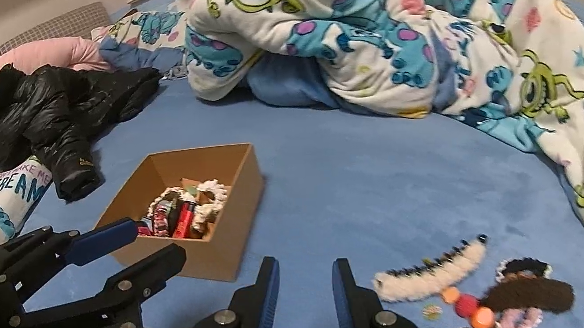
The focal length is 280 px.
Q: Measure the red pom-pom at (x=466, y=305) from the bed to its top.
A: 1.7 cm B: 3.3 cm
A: A
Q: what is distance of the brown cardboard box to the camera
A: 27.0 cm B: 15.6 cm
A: A
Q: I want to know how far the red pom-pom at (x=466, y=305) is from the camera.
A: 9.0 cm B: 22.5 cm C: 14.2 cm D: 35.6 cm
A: B
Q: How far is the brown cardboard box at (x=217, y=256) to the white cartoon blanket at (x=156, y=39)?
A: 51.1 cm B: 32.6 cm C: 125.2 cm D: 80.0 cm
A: C
